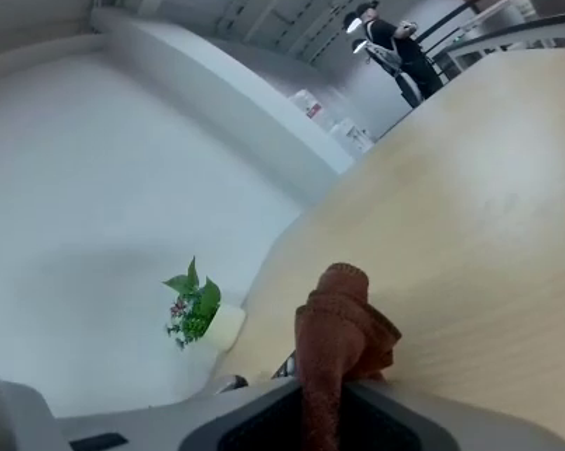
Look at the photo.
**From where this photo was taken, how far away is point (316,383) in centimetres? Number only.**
7.8

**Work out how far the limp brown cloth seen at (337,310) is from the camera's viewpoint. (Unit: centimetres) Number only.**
9.7

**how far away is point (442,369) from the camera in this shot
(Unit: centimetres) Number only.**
8.3

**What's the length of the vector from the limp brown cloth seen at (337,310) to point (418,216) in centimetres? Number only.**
17.1

